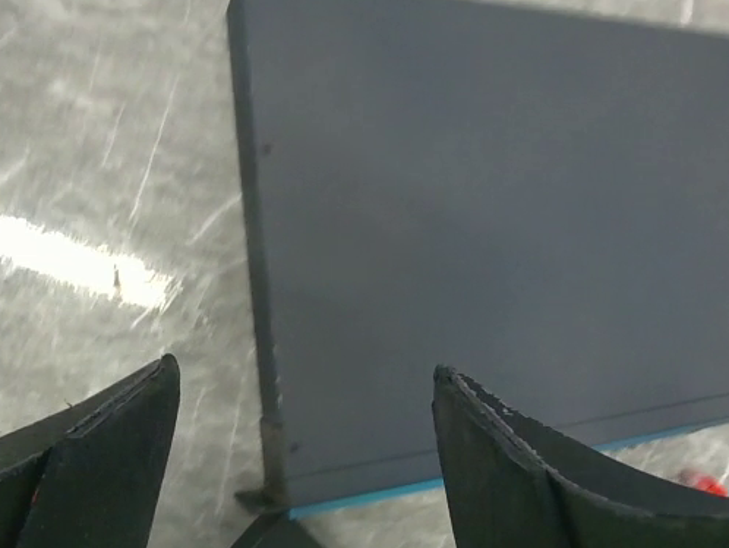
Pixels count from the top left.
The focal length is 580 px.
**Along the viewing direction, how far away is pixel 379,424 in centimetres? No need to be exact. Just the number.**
31

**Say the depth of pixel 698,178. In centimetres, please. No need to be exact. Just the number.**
43

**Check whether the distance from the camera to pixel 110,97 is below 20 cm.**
No

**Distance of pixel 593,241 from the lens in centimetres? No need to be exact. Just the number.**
38

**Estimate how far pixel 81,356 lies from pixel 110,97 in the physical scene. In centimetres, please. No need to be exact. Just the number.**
14

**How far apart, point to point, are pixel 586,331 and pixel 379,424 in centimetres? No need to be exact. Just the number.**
15

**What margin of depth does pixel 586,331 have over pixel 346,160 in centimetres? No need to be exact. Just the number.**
5

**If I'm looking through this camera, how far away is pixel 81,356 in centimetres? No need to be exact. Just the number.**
29

